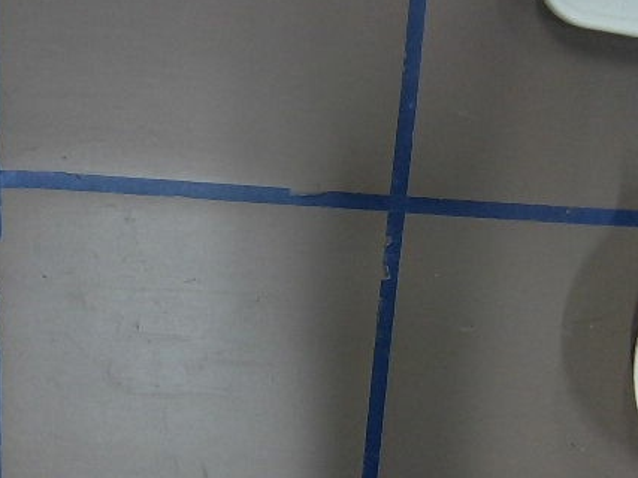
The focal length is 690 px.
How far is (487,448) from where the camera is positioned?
0.442 meters

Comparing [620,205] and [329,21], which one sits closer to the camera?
[329,21]

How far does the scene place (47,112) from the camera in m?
0.394

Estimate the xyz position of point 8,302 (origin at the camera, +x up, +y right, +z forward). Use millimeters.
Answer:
(-38, -188, 410)

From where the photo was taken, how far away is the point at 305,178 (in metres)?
0.408

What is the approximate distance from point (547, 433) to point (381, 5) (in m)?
0.281

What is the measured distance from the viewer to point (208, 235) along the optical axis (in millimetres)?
410

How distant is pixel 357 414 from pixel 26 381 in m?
0.207

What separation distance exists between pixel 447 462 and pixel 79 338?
243 mm

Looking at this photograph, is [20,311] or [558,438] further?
[558,438]

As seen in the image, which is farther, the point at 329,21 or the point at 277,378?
the point at 277,378

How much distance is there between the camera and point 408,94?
403mm

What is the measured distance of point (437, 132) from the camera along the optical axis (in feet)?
1.338

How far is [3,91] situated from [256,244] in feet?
0.555

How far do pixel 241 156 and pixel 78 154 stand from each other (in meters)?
0.095

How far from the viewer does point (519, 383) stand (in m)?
0.436

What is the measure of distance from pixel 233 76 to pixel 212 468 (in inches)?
9.54

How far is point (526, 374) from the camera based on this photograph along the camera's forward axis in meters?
0.436

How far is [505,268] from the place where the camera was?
42.4cm

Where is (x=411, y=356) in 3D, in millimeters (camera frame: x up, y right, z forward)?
(-72, 57, 429)

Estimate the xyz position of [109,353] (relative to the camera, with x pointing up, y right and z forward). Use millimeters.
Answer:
(-70, -129, 419)
